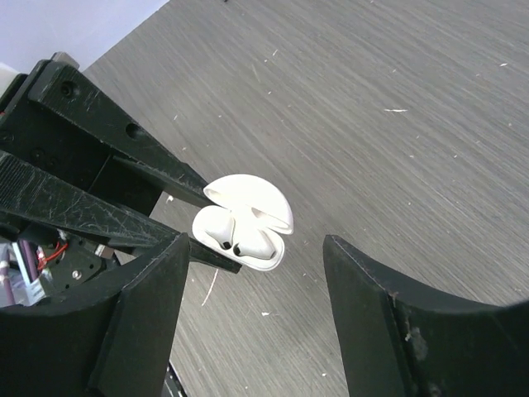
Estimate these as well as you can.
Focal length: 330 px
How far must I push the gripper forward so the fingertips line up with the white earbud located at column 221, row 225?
0.011 m
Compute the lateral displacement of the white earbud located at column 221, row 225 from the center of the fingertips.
left 0.017 m
